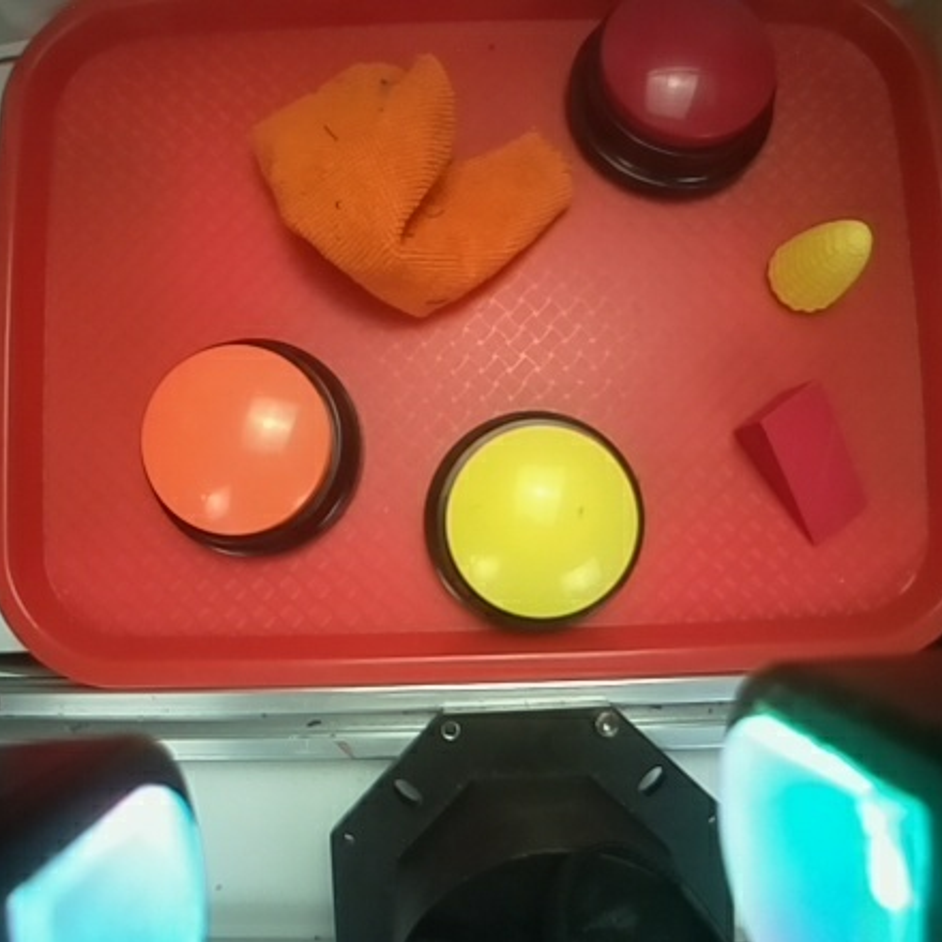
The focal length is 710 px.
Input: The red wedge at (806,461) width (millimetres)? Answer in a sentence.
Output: A gripper closing on the red wedge at (806,461) needs an opening of about 35 mm.
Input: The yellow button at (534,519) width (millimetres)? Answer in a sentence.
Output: A gripper closing on the yellow button at (534,519) needs an opening of about 78 mm.
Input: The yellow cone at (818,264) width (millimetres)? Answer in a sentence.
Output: A gripper closing on the yellow cone at (818,264) needs an opening of about 30 mm.
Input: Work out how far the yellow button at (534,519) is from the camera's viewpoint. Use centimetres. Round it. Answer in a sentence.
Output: Looking through the camera, the yellow button at (534,519) is about 25 cm away.
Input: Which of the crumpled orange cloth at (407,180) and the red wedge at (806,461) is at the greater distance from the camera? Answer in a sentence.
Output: Of the crumpled orange cloth at (407,180) and the red wedge at (806,461), the one sitting further away is the red wedge.
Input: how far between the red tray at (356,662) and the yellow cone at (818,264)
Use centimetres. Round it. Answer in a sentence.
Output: The distance of the red tray at (356,662) from the yellow cone at (818,264) is about 24 cm.
